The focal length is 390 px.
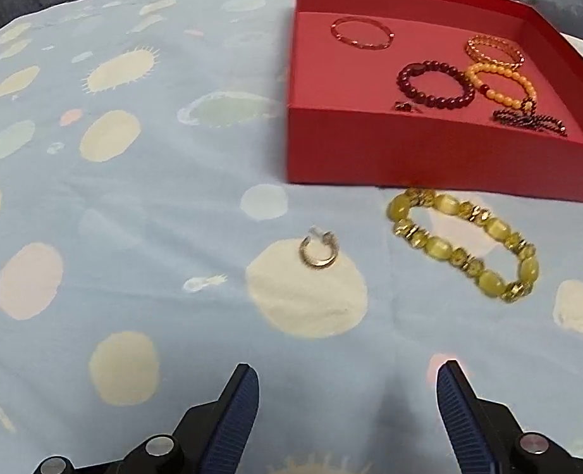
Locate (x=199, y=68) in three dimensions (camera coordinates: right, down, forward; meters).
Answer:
(-0.074, -0.129, 0.276)

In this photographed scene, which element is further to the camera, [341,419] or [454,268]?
[454,268]

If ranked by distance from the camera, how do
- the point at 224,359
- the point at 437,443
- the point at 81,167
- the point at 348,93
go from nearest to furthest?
the point at 437,443
the point at 224,359
the point at 81,167
the point at 348,93

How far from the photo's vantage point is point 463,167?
188 millimetres

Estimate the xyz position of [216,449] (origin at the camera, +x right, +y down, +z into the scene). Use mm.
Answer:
(-19, 49, 81)

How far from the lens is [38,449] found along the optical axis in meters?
0.125

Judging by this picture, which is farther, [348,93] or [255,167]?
[348,93]

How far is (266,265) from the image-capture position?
7.01 inches

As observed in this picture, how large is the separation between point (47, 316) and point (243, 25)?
290mm

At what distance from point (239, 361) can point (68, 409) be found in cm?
8.2

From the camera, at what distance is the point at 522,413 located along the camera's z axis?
0.438 ft

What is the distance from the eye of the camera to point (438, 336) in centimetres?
15.7

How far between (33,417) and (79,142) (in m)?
0.176

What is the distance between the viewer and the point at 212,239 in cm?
18.6

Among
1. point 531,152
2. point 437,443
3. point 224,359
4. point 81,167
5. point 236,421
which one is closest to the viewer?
point 236,421

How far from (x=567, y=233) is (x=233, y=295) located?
19.1 cm

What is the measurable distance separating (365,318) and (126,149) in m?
0.175

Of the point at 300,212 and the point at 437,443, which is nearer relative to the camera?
the point at 437,443

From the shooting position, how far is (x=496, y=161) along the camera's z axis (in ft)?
0.596

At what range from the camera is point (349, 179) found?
0.657 ft

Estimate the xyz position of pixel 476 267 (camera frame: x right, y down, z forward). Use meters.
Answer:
(0.088, 0.014, 0.171)

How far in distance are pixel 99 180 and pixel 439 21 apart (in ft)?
1.118

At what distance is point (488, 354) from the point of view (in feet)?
0.495
